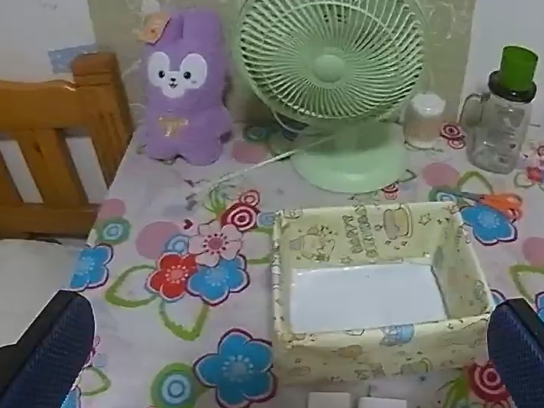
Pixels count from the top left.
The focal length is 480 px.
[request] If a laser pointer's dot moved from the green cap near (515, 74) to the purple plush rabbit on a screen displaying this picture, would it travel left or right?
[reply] left
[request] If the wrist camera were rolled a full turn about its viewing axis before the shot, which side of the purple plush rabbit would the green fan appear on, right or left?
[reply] right
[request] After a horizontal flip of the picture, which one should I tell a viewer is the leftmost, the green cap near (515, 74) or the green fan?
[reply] the green cap
